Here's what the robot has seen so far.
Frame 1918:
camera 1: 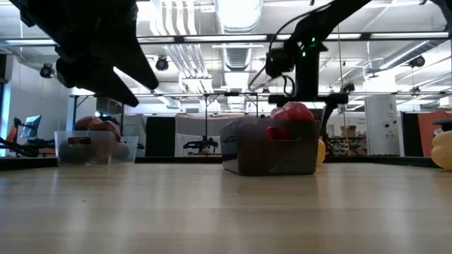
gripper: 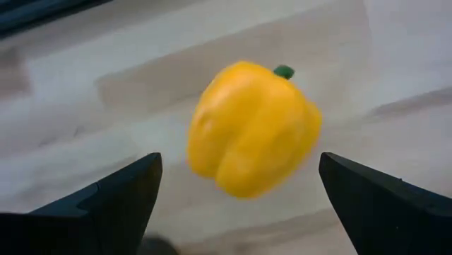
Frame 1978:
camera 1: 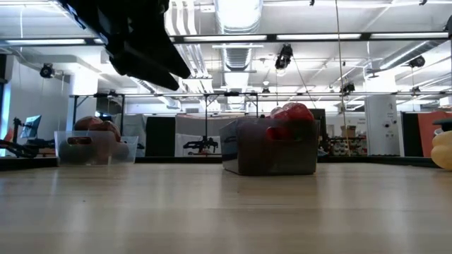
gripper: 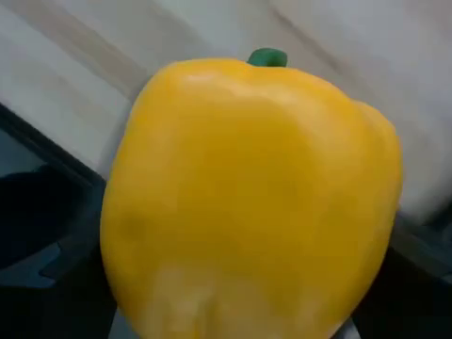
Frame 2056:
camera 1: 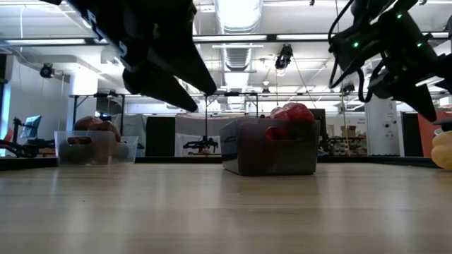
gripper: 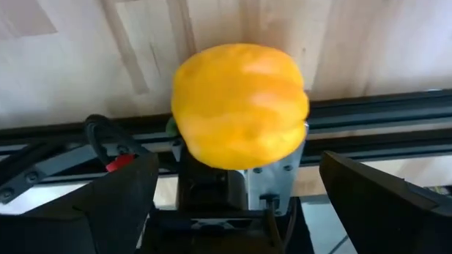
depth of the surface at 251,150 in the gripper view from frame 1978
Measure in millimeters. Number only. 62
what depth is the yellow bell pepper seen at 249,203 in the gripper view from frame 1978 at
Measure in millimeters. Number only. 63
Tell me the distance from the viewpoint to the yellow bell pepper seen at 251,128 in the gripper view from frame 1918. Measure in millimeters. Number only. 112
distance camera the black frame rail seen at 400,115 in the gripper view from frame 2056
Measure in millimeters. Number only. 206
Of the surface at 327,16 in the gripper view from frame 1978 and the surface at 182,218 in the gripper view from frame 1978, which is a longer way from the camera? surface at 327,16 in the gripper view from frame 1978
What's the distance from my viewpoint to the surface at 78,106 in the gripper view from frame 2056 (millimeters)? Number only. 208
